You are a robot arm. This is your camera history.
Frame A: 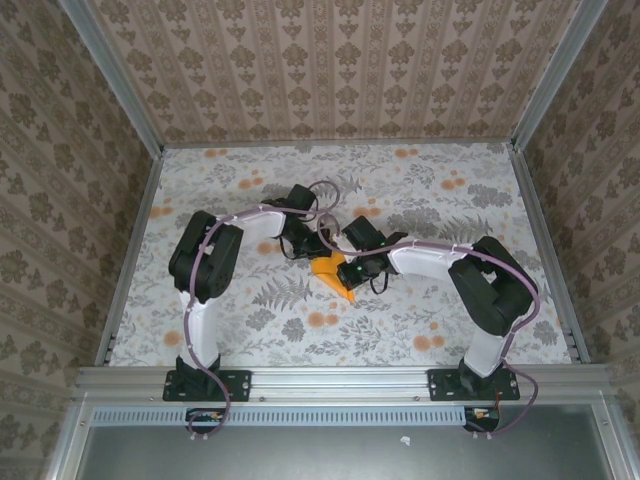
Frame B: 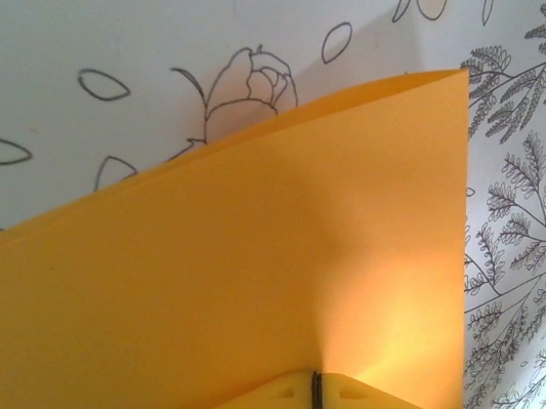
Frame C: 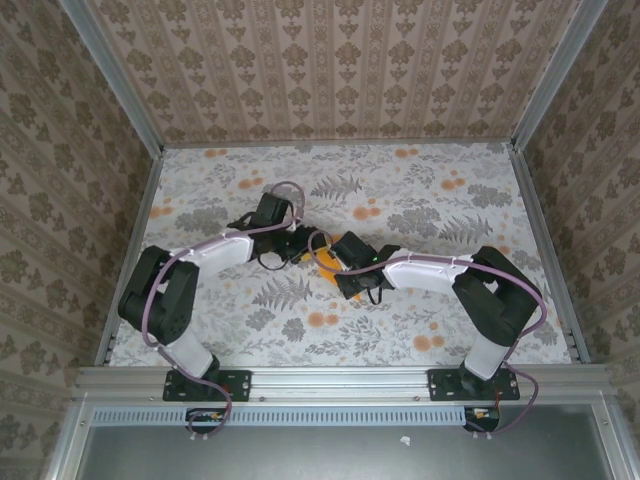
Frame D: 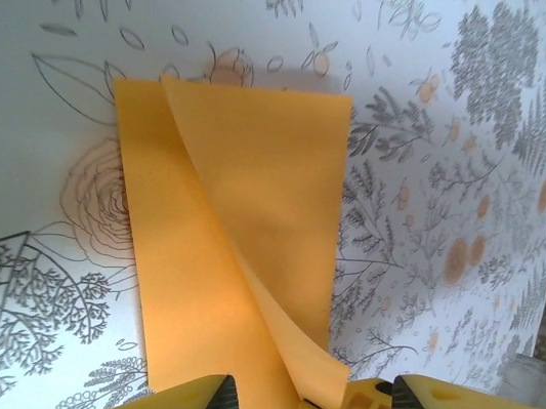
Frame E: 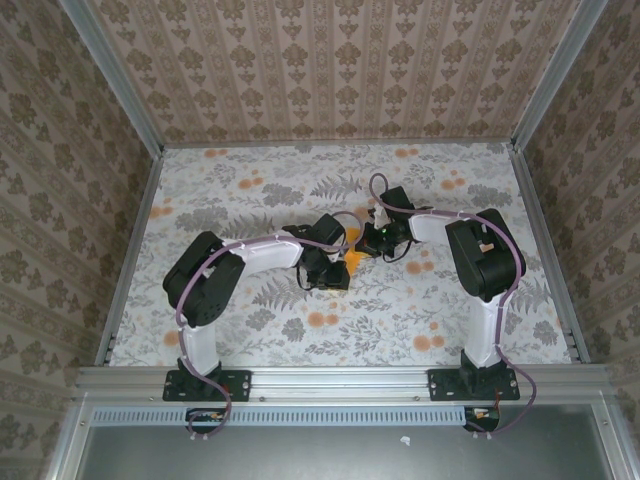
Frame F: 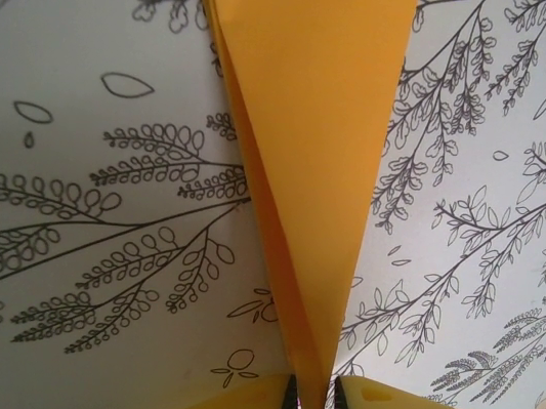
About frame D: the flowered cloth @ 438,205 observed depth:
277 millimetres
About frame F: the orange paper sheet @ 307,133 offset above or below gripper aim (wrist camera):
up by 59 millimetres
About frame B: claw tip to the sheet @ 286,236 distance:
42 millimetres
